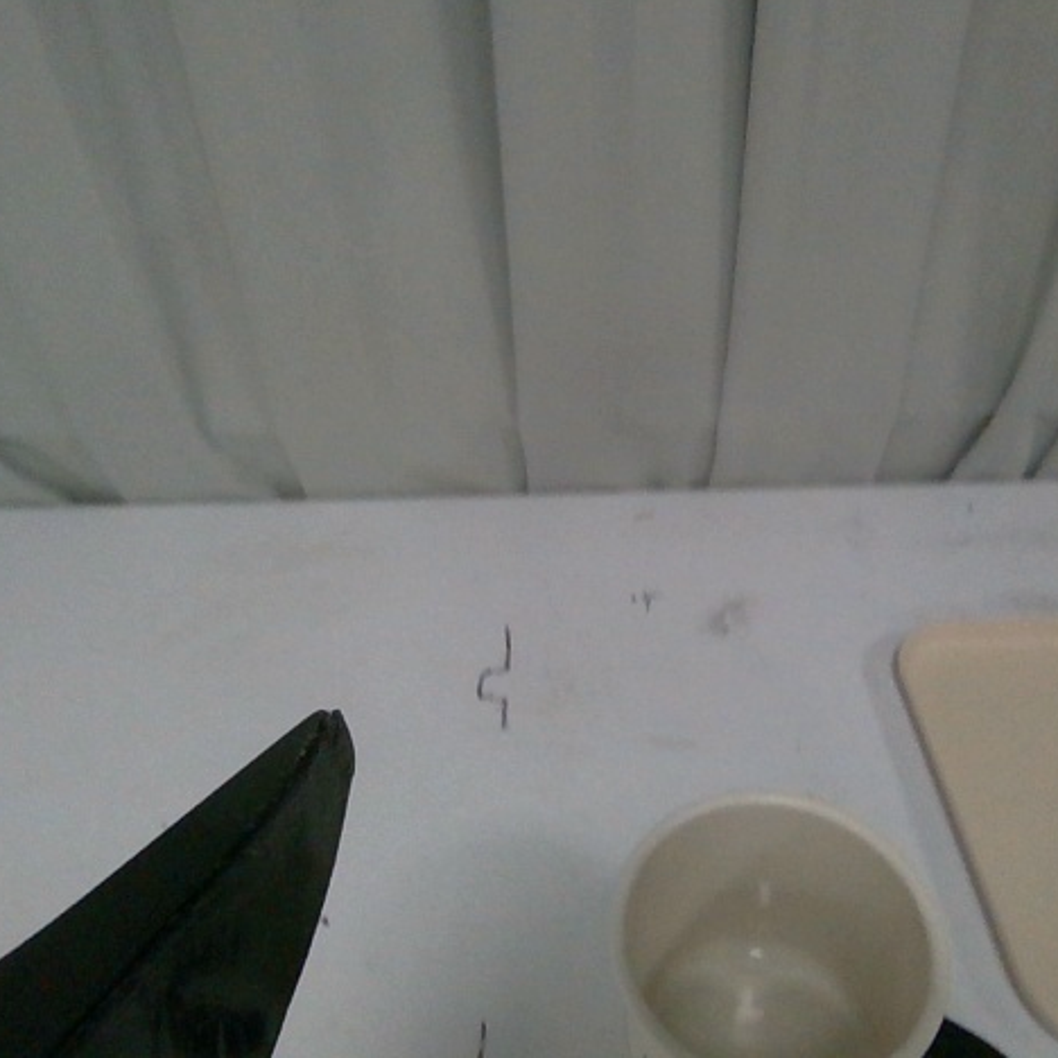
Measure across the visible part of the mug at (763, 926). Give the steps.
Physical span ≈ 9.1 cm
Opposite edges: (618, 926), (930, 926)
Apparent span = 930 − 618 = 312 px
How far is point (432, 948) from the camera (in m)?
0.343
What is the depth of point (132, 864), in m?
0.074
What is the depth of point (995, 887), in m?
0.357
